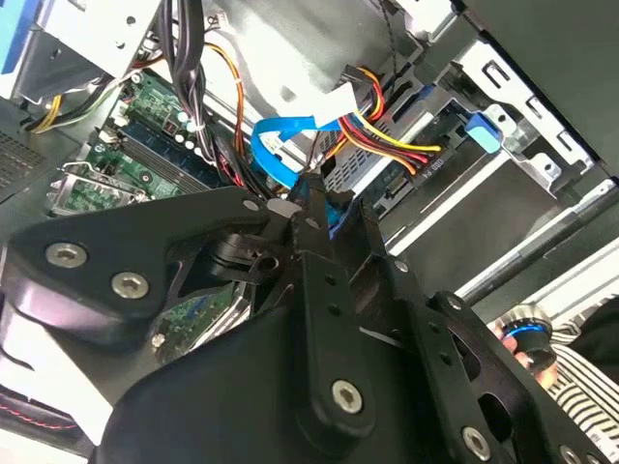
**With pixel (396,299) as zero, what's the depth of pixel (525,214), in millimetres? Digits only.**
107

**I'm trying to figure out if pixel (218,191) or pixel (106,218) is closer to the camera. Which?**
pixel (106,218)

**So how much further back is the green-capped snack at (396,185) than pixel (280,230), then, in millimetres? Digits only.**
not in frame

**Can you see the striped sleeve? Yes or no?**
yes

